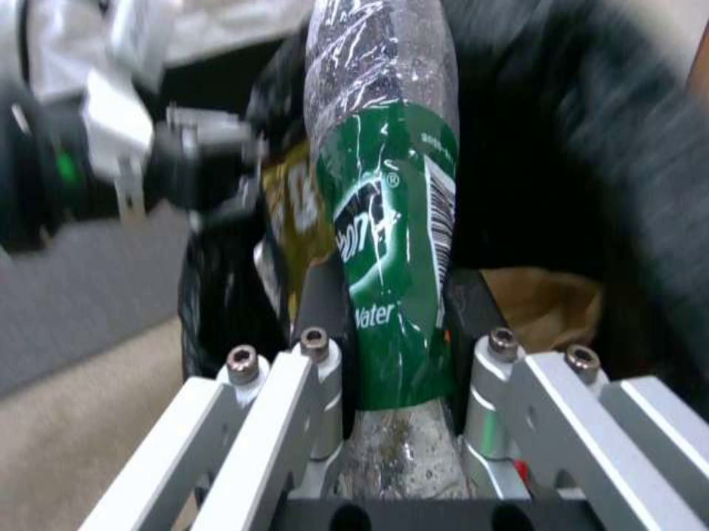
Guess how far the gold-brown wrapper @ (296, 214) is from the lens. 23.6 cm, roughly.
Need depth of point (157, 142) from the camera. Depth: 19.5 cm.
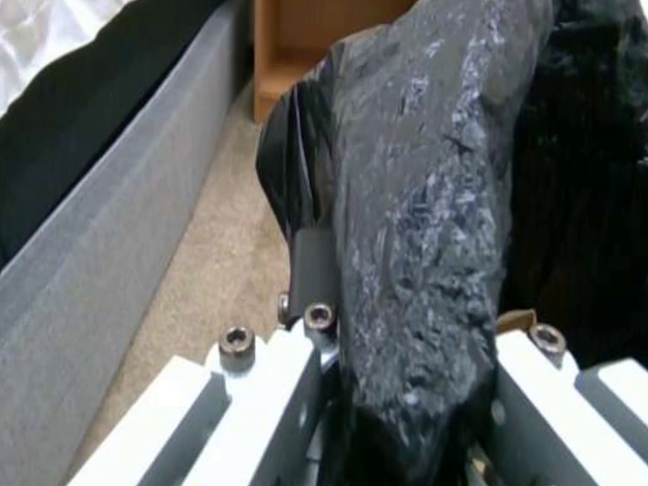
Guess how far the black bag @ (425, 196) is from the lens. 9.1 cm, roughly.
Need depth of point (67, 405) from the camera. Depth: 44.4 cm.
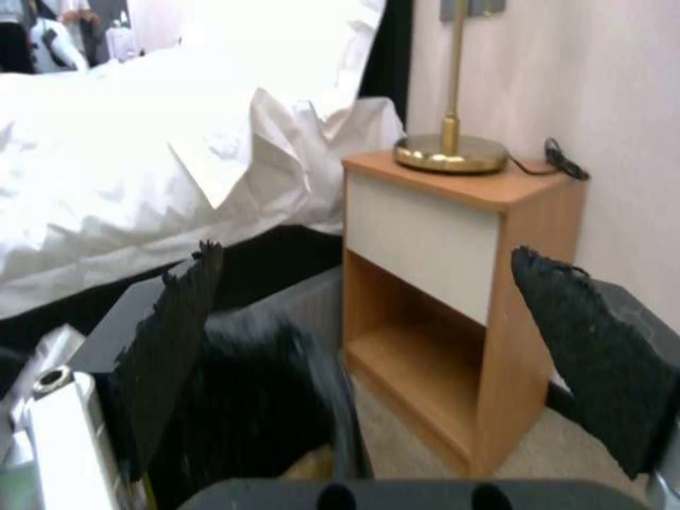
Guess how far point (503, 69) is from the lens. 80.2 cm, roughly.
Need depth of the wooden nightstand @ (454, 283) from the camera. Depth: 60.5 cm.
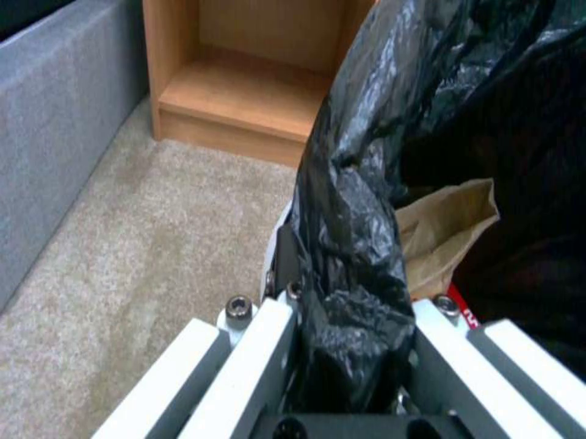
Guess how far point (431, 73) is from the lens. 11.3 cm, roughly.
Need depth of point (262, 53) from the camera. Depth: 83.3 cm.
